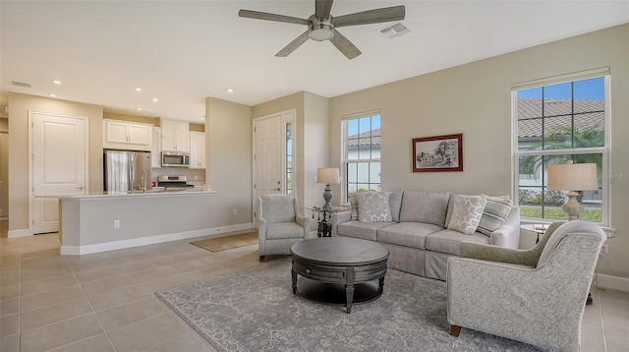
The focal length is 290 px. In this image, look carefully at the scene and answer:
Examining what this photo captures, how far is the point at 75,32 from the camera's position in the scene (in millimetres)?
3004

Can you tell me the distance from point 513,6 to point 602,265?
111 inches

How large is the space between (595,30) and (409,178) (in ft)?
8.58

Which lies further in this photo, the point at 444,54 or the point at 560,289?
the point at 444,54

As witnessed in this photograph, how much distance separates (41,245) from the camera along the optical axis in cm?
463

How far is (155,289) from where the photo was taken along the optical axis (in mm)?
2904

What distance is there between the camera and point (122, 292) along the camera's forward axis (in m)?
2.82

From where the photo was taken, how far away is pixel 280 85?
482 cm

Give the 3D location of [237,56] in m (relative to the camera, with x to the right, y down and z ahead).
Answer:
(-0.98, -1.52, 3.64)

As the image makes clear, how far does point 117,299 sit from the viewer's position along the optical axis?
267cm

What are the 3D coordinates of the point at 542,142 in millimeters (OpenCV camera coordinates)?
(2737, -408, 3430)

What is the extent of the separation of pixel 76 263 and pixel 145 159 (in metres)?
3.62

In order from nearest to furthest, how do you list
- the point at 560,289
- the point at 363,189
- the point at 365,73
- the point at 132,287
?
the point at 560,289 → the point at 132,287 → the point at 365,73 → the point at 363,189

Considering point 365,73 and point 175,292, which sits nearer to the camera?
point 175,292

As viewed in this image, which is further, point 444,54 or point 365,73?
point 365,73

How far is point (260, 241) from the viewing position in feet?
12.6

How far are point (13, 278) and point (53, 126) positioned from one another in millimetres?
3623

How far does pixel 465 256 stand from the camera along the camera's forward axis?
2299 millimetres

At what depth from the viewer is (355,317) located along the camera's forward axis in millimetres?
2314

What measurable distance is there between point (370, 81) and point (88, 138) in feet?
19.0

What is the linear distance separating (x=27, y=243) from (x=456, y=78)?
7262 millimetres

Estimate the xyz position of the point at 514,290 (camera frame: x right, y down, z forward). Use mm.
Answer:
(1291, 739, 1841)

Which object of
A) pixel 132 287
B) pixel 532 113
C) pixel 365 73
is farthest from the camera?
pixel 365 73
